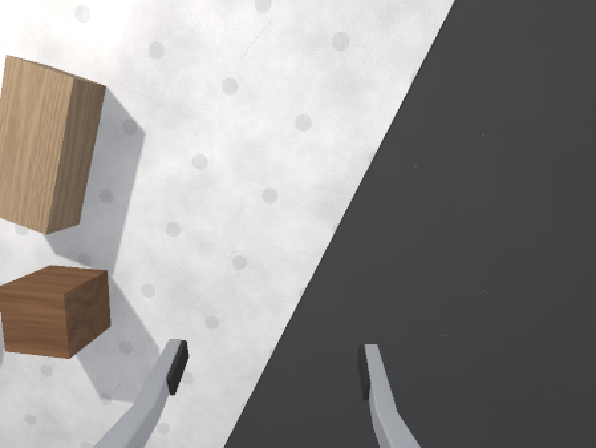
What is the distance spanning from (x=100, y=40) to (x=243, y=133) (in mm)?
108

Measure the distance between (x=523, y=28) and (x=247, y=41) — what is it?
161 mm

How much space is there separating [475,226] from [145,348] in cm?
25.2

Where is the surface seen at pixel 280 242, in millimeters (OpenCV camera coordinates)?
(-12, 13, 257)

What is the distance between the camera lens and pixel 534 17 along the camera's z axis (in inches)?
8.39

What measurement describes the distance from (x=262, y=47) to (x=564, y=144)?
0.629 feet

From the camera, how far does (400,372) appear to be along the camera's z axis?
268 millimetres

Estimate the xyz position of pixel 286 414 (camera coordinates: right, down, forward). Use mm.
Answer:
(-9, 144, 286)

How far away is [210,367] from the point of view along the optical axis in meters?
0.28

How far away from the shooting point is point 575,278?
24.0 centimetres

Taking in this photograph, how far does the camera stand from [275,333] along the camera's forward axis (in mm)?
272

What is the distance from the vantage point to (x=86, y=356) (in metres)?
0.29

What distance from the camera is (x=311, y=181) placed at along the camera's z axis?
246 millimetres

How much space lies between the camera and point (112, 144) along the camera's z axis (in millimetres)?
256

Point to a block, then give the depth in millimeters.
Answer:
(55,310), 237 millimeters
